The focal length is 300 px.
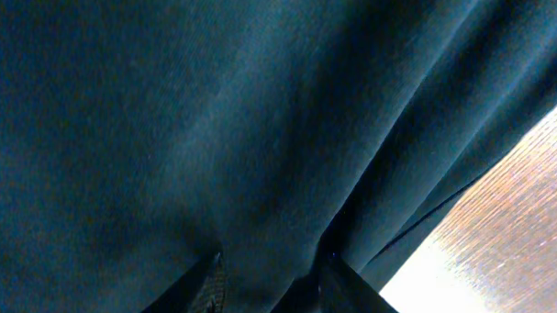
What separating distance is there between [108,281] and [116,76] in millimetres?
77

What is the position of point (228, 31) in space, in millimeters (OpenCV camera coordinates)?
(-13, -32, 75)

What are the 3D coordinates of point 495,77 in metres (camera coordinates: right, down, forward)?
(0.067, -0.024, 0.093)

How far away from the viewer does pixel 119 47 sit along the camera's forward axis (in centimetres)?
7.3

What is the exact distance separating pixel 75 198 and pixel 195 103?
0.05 m

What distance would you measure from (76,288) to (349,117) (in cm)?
11.5

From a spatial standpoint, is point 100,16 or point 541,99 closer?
point 100,16

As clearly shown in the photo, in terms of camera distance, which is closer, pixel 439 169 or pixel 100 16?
pixel 100 16

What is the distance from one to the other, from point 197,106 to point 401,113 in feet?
0.22

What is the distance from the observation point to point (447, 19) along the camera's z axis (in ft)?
0.26

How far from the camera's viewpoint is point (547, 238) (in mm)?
144

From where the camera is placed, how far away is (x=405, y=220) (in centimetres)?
11.7

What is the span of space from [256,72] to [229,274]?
0.252ft

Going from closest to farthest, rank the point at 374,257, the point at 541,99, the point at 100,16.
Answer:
the point at 100,16, the point at 541,99, the point at 374,257

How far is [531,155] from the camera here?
116 mm

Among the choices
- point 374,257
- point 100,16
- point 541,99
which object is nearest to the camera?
point 100,16

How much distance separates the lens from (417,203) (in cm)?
11.3

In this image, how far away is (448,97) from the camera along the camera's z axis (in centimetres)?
9.6

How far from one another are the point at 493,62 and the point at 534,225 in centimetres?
9.2

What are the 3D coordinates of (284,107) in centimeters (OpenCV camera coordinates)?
(0.2, -1.5, 9.1)

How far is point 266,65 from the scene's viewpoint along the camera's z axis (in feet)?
0.27

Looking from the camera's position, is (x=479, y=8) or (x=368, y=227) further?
(x=368, y=227)

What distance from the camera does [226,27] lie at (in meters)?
0.07
